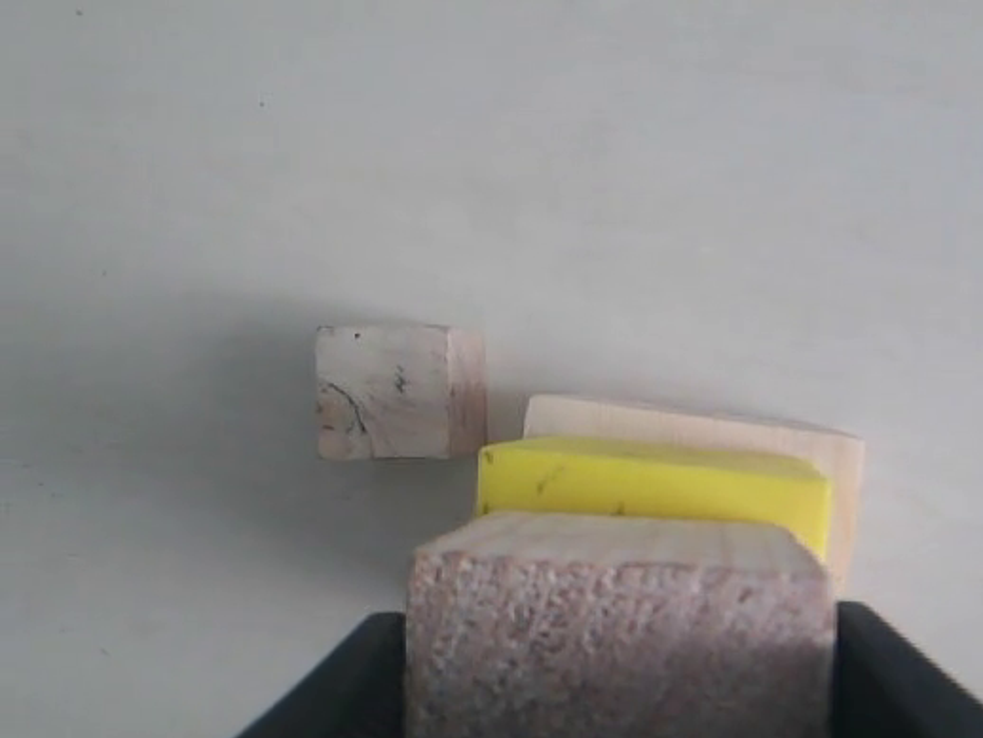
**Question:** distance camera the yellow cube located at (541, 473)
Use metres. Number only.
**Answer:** 0.162

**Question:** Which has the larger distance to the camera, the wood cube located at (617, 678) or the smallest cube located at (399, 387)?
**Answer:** smallest cube

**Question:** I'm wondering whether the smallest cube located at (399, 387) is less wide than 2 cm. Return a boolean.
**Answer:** False

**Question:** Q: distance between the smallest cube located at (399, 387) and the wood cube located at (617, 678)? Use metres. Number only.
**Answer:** 0.186

